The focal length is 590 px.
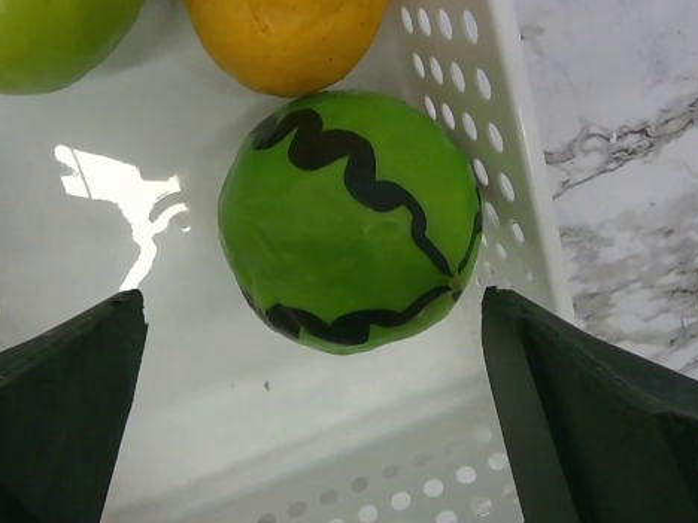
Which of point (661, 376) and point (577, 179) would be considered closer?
point (661, 376)

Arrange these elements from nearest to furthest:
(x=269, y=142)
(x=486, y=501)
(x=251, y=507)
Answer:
(x=269, y=142)
(x=486, y=501)
(x=251, y=507)

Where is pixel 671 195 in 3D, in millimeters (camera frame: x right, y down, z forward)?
(142, -29, 257)

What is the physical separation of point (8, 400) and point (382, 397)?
0.653ft

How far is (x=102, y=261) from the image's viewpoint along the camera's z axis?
219 millimetres

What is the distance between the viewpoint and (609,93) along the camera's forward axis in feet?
0.758

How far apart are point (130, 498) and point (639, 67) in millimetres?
285

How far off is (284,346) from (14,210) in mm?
116

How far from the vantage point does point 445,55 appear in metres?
0.163

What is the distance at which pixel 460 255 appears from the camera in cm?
16.0

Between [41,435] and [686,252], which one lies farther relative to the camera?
[686,252]

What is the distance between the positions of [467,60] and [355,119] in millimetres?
33

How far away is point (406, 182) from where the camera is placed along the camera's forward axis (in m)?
0.149

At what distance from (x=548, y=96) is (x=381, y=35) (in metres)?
0.073

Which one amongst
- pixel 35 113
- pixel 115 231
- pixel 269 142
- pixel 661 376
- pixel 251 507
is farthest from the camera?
pixel 251 507

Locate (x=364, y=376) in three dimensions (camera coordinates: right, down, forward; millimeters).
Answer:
(7, 51, 264)

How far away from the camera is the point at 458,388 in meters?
0.277

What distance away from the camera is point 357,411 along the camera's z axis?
0.272 metres

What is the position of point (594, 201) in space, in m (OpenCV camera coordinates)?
(0.105, -0.026, 0.251)

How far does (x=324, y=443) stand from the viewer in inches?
10.83

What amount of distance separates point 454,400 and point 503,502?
0.054 m

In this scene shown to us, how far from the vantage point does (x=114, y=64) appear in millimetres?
190
